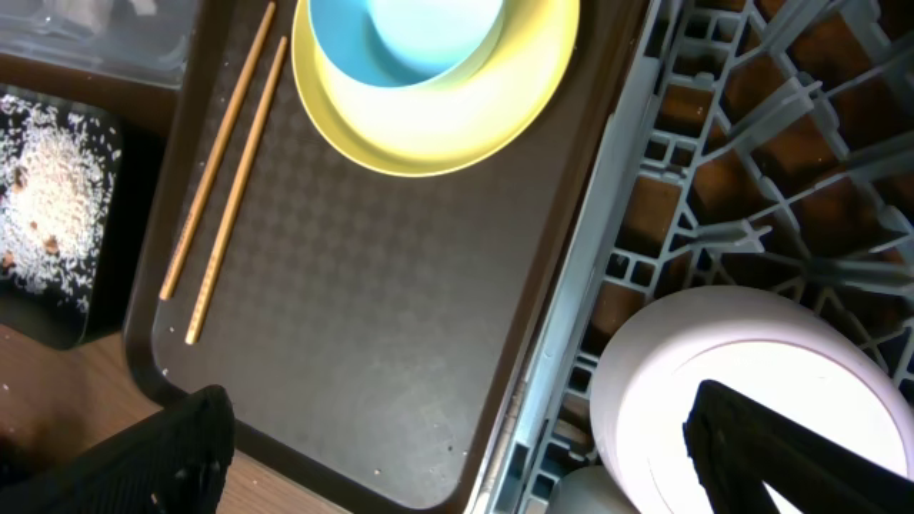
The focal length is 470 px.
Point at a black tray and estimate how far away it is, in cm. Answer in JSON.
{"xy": [386, 279], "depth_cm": 31.1}
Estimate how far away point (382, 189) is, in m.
0.312
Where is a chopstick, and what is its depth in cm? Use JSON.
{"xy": [217, 152], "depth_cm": 34.5}
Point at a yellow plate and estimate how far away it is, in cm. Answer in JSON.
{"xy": [414, 133], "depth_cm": 30.3}
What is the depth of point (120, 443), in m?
0.067
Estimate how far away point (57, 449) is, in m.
0.407
